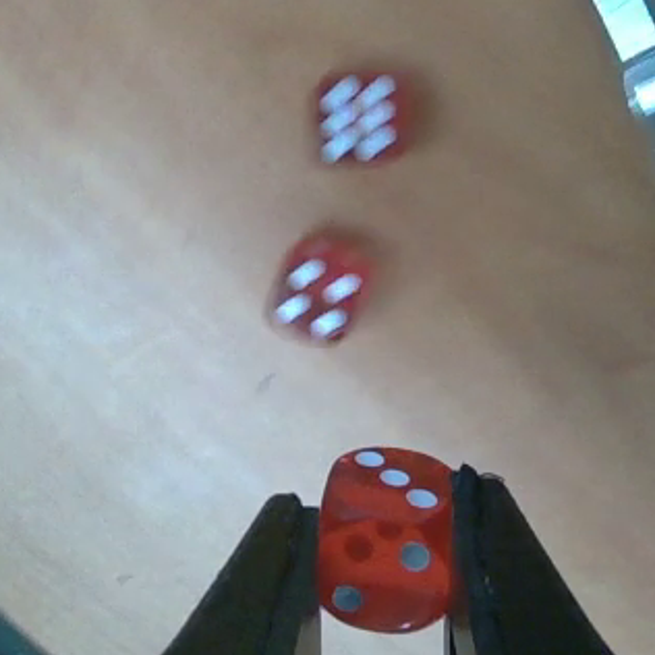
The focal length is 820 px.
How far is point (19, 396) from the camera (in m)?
0.167
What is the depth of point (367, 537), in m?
0.084
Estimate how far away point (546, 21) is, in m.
0.157
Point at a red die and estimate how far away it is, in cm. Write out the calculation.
Pixel: (384, 515)
Edges: (384, 448), (384, 631)
Size in pixels = 631 − 448 = 183 px
Real size ≈ 2.0 cm
Depth = focal length × real size ÷ size in pixels = 820 × 2.0 ÷ 183 = 9.0 cm
